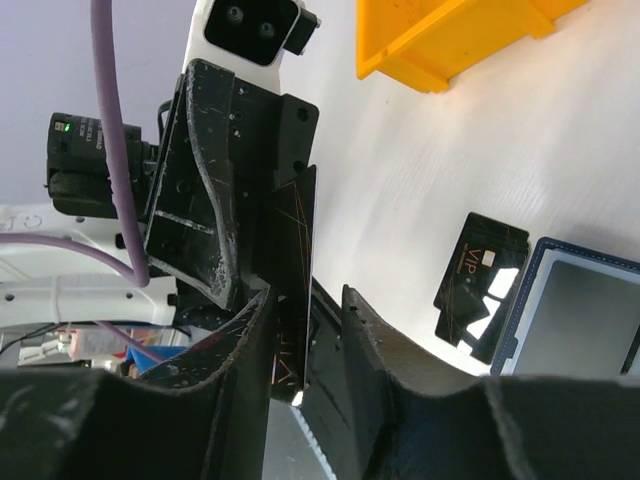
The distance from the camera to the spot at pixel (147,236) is 7.3 in.
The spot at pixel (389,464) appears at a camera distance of 2.6 in.
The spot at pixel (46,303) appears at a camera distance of 14.6 in.
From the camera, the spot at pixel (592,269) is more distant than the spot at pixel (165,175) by 1.6 in.
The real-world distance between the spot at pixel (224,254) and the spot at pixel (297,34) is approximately 5.6 in.
